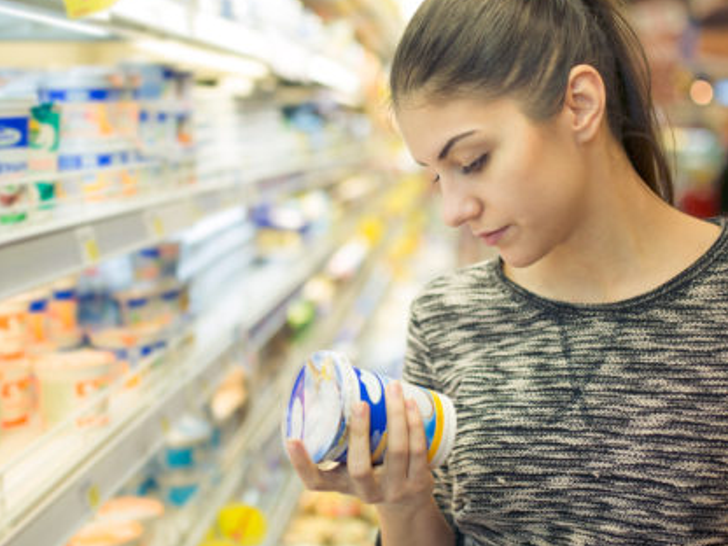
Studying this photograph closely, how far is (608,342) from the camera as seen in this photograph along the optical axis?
113 centimetres

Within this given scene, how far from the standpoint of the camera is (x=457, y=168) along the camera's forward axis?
108cm

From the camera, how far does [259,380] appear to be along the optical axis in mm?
3103

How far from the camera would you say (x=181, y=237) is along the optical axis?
2518mm

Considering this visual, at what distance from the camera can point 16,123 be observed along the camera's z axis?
4.34ft

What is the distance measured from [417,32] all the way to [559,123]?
21 centimetres

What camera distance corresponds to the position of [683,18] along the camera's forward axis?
7632mm

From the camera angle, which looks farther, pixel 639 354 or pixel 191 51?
pixel 191 51

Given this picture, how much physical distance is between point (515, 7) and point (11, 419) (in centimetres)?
108

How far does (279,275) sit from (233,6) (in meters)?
1.00

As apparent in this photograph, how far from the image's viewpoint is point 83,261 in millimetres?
1331

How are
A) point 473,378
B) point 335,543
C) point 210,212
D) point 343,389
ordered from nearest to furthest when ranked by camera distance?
point 343,389, point 473,378, point 210,212, point 335,543

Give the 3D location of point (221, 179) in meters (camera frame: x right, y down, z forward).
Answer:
(-0.35, -0.23, 2.23)

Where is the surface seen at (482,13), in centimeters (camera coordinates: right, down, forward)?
(15, -32, 110)

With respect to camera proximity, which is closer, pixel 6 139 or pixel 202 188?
pixel 6 139

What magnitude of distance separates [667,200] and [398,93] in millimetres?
443

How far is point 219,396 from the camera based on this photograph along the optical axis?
8.53 ft

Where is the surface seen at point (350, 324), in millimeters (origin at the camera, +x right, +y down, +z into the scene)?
(-66, 269, 4714)

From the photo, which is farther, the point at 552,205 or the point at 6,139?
the point at 6,139

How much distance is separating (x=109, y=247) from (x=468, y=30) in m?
0.69

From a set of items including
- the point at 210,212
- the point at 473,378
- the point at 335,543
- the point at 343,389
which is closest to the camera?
the point at 343,389

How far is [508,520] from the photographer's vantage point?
1.17 meters

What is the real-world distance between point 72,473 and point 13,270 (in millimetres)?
370
